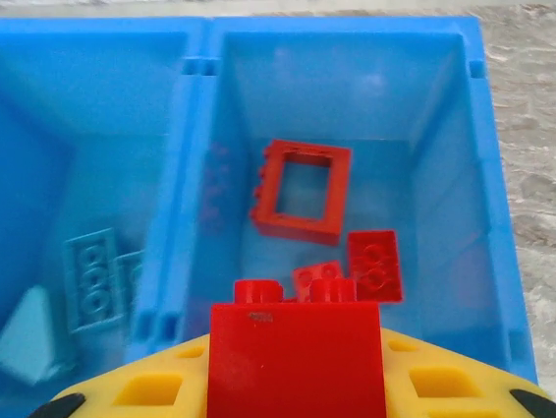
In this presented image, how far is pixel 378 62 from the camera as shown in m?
0.224

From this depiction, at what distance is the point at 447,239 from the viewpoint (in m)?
0.218

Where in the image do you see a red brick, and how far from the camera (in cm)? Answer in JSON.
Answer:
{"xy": [295, 352], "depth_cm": 6.8}

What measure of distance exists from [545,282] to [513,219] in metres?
0.048

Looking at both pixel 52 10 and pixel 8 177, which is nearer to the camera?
pixel 8 177

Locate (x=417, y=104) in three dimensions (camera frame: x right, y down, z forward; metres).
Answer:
(0.094, -0.070, 0.254)

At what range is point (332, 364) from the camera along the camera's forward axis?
0.067 meters

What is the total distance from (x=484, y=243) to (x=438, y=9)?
29.0 cm

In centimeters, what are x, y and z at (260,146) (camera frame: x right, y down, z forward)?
(-1.3, -4.9, 29.9)

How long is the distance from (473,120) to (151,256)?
0.166 m

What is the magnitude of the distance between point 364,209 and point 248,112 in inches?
4.36

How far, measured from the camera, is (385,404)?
0.063 m

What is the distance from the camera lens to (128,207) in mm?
302

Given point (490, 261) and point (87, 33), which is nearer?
point (490, 261)

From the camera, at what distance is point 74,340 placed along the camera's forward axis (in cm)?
25.7

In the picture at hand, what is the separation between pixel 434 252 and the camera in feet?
0.779

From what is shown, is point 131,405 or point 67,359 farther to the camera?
point 67,359

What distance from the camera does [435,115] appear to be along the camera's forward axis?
9.42 inches
